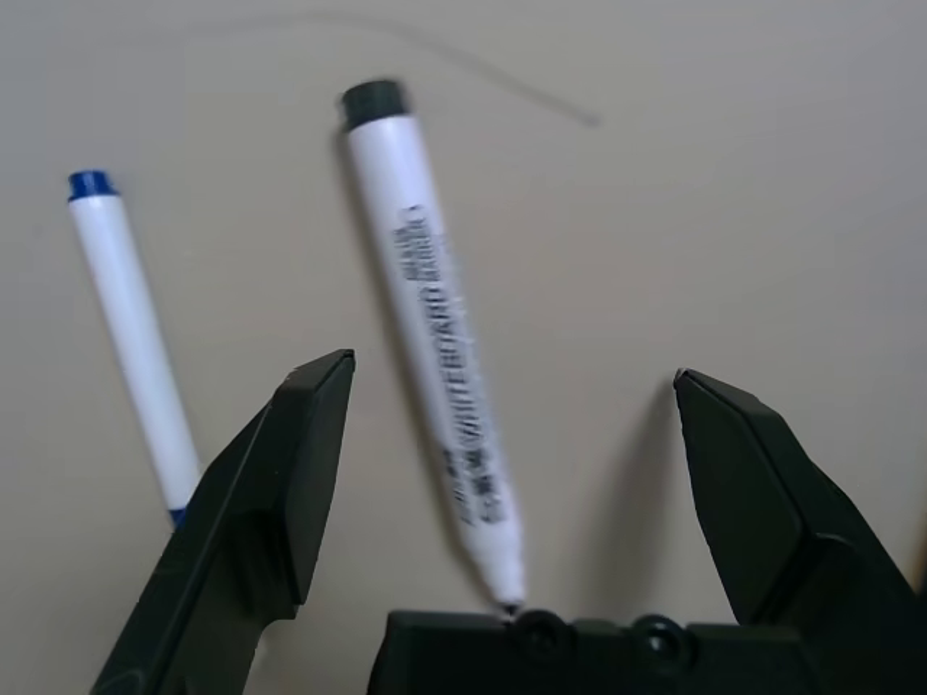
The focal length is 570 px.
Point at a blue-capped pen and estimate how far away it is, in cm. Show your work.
Pixel: (133, 348)
Edges: (116, 351), (162, 337)
Apparent span = √((162 - 116)² + (351 - 337)²) = 48 px
Real span ≈ 1.1 cm
Distance from the camera = focal length × real span / apparent span = 570 × 1.1 / 48 = 13.1 cm
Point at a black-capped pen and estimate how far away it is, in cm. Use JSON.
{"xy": [426, 332], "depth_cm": 13.8}
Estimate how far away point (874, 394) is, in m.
0.156
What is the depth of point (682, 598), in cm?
16.1
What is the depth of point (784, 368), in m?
0.154
